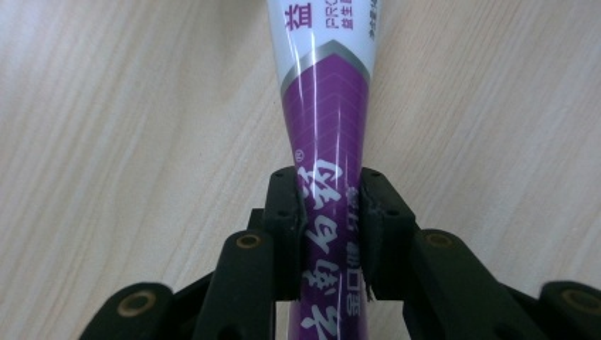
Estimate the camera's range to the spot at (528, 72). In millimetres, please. 129 mm.
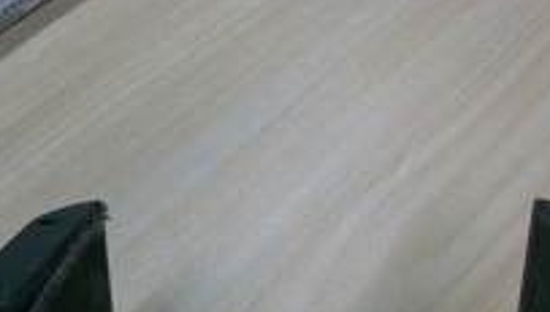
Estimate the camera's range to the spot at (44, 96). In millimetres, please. 143 mm.
